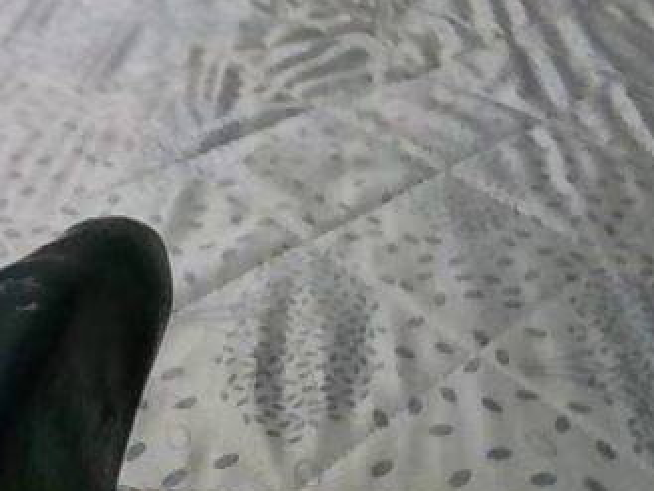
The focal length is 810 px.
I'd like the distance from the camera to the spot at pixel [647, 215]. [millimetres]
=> about 408 millimetres
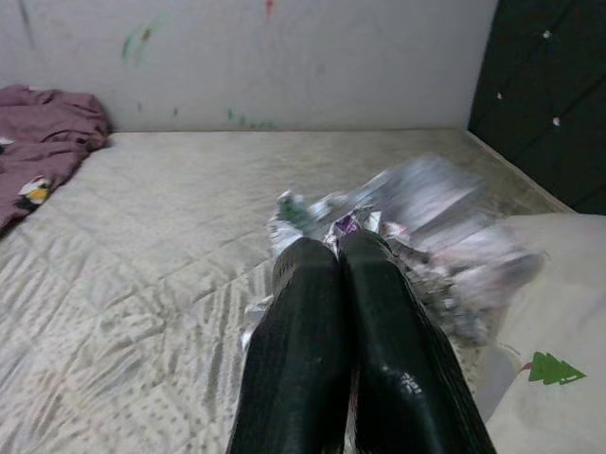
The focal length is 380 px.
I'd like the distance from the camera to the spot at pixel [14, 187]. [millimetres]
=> about 904 millimetres
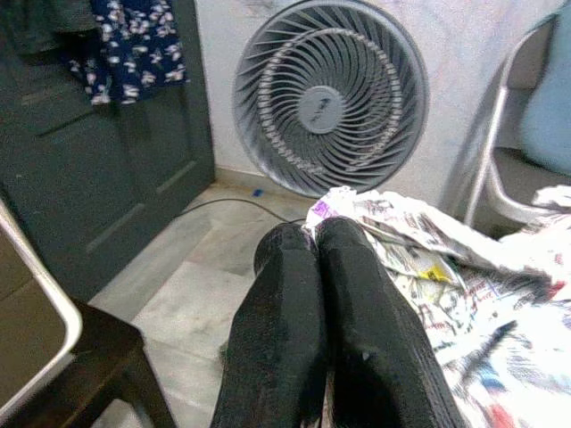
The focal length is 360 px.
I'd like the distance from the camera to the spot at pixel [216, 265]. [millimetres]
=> about 1150 millimetres
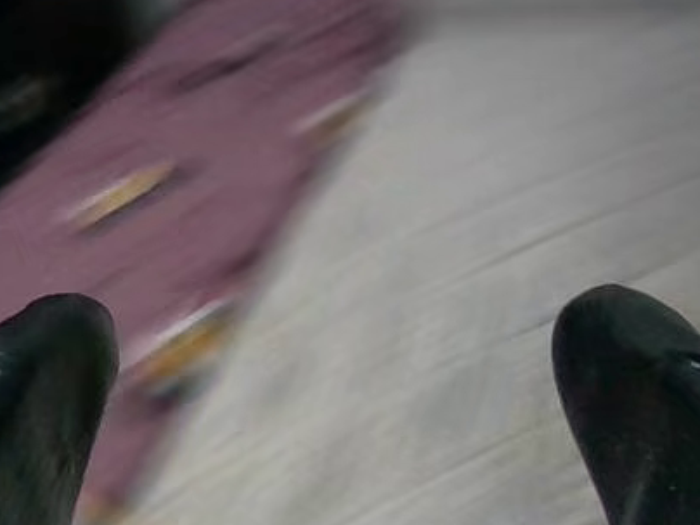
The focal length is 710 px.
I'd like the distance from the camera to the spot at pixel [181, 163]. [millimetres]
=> about 937 millimetres
